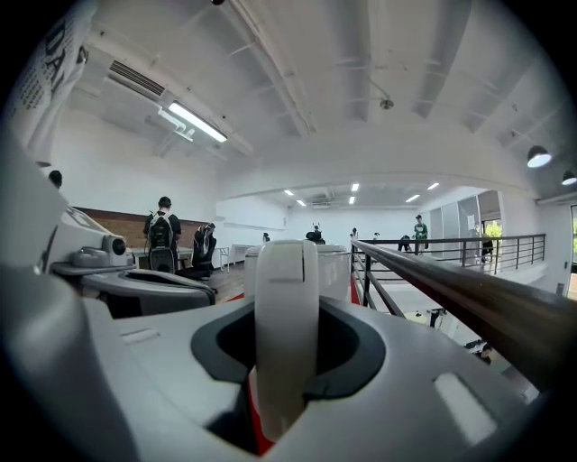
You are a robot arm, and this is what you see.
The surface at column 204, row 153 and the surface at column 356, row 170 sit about 12 ft from each other.
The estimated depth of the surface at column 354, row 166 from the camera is 7 ft.
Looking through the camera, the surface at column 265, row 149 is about 9 ft away.
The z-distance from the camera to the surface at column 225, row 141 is 8 ft.
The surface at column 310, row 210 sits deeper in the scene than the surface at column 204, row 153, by 9 ft.
